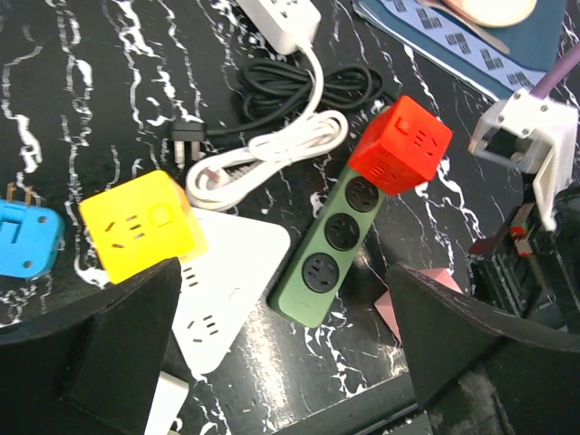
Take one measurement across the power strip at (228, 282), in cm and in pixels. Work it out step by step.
True span ≈ 12.5 cm
Endpoints: (208, 371), (244, 218)
Apparent span = √((244 − 208)² + (371 − 218)²) = 157 px
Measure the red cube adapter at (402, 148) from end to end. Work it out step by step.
True span ≈ 8.1 cm
Endpoints: (376, 185), (428, 112)
Apparent span = √((428 − 376)² + (185 − 112)²) = 90 px
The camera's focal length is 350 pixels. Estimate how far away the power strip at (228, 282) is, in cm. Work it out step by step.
Depth = focal length × true span / apparent span = 350 × 12.5 / 157 = 27.9 cm
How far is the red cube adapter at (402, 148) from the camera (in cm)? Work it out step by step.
Depth = focal length × true span / apparent span = 350 × 8.1 / 90 = 31.5 cm
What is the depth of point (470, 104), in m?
0.459
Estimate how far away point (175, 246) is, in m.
0.228
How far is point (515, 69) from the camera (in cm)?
49.1
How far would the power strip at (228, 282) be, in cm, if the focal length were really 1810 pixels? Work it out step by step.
Depth = focal length × true span / apparent span = 1810 × 12.5 / 157 = 144.1 cm
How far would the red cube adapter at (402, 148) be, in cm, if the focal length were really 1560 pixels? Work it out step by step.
Depth = focal length × true span / apparent span = 1560 × 8.1 / 90 = 140.4 cm
